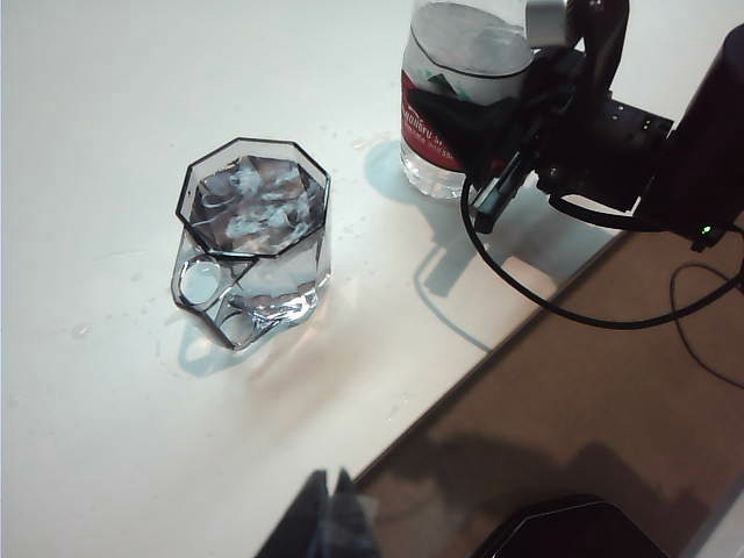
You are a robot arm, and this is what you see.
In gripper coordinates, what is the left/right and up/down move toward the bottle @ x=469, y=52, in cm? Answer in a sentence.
In the tool frame, pointing the fingers straight at the bottle @ x=469, y=52 calls for a shift of 5.5cm to the right and 4.7cm up.

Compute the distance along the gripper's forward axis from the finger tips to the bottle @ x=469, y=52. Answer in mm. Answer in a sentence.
To be level with the bottle @ x=469, y=52, the gripper must still advance 256mm.

